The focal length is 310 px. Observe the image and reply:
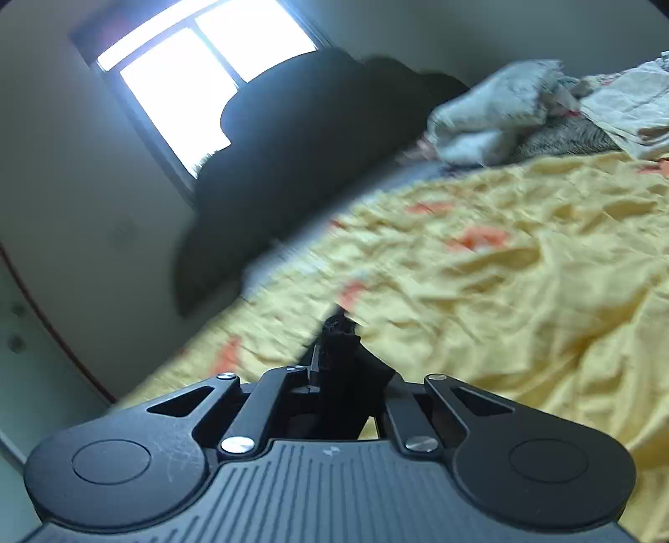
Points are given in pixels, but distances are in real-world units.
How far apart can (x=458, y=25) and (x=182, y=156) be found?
1694 millimetres

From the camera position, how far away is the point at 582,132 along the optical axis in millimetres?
384

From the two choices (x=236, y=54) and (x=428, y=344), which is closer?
(x=428, y=344)

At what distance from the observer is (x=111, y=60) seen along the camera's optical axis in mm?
1080

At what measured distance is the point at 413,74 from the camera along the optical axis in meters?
1.436

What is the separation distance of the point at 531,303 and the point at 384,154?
4.705 ft

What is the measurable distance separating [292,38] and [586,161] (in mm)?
1646

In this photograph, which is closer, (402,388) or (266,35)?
(402,388)

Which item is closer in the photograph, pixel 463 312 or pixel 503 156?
pixel 463 312

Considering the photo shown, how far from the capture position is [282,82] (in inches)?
51.00

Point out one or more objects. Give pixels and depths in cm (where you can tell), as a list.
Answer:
- window (201, 63)
- pants (341, 334): 8.1 cm

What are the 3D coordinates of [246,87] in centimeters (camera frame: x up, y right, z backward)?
(93.5, -41.1, -126.1)

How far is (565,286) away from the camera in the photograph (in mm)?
172

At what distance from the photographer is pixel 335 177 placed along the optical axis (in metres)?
1.439

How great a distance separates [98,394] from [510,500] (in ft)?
6.335

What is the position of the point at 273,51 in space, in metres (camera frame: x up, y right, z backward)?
(1.227, -0.315, -1.320)

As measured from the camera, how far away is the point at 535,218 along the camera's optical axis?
1.021 feet

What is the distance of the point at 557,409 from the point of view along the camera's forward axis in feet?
0.427
